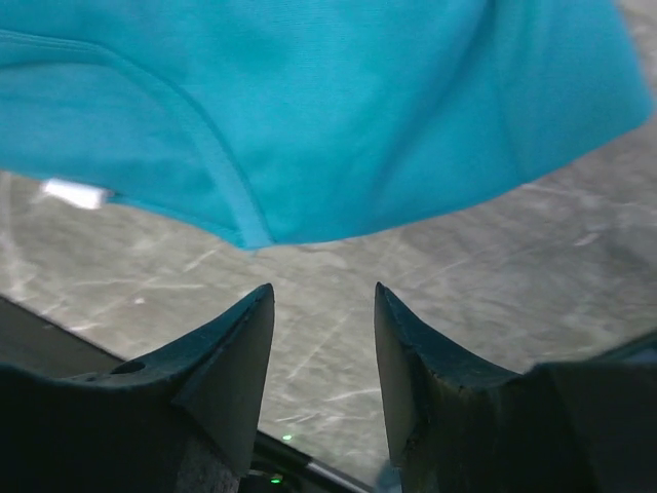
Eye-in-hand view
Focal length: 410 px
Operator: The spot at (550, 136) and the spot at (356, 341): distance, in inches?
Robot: 6.2 in.
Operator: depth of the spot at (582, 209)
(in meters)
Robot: 0.180 m.
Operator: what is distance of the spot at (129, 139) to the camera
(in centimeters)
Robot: 18.2 cm.
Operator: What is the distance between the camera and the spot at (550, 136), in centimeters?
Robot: 16.2 cm.
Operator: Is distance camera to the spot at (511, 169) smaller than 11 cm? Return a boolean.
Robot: False
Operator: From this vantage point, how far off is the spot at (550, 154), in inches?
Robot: 6.6 in.
